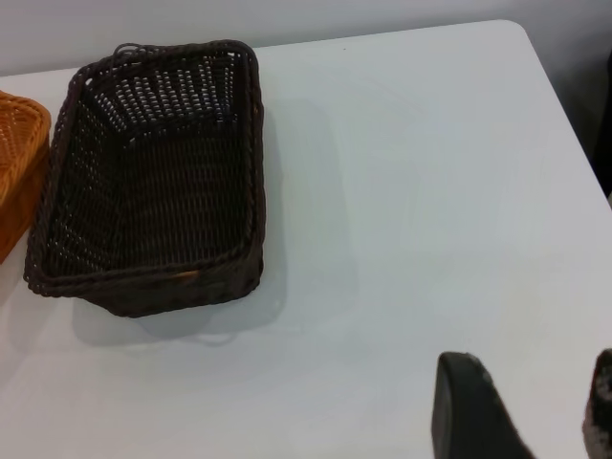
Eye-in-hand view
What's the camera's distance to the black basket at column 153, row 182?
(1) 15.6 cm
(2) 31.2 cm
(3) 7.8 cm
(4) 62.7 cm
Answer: 4
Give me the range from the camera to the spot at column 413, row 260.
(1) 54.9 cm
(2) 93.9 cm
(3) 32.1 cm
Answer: 1
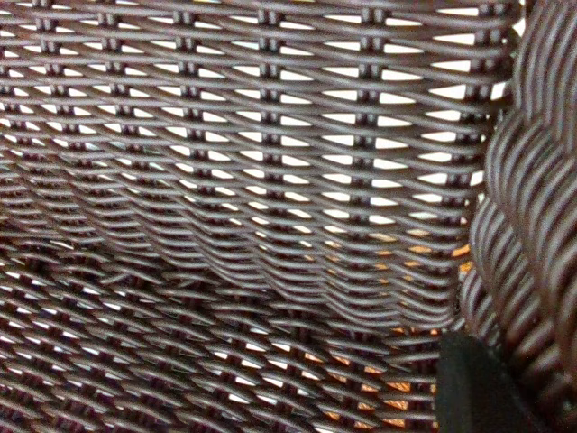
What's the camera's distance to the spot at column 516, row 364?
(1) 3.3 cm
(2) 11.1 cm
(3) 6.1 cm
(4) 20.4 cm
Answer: 2
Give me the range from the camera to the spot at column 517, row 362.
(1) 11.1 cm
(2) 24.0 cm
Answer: 1
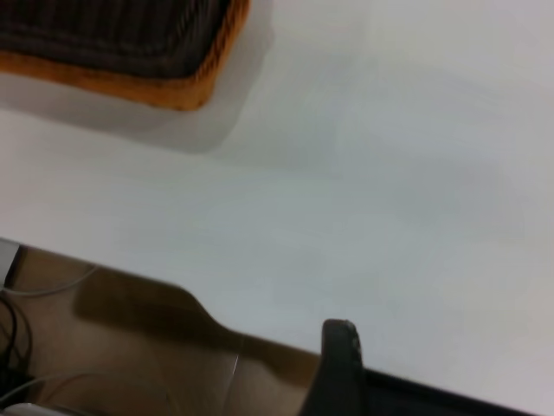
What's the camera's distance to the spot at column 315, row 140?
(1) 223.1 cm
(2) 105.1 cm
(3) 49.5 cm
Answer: 3
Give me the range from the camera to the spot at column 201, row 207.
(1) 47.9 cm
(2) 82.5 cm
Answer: 1
